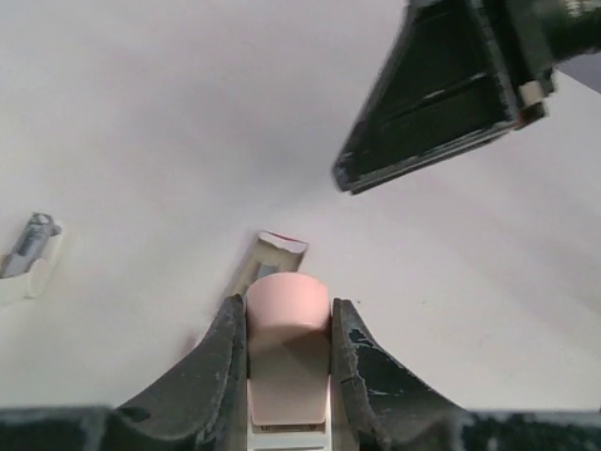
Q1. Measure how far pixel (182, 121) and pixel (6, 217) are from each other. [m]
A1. 0.164 m

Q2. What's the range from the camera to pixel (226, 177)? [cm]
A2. 44.3 cm

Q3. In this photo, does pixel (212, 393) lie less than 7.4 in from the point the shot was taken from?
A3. yes

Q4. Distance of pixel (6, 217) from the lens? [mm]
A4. 390 mm

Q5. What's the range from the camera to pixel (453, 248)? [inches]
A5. 17.1 in

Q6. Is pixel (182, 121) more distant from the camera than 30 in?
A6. no

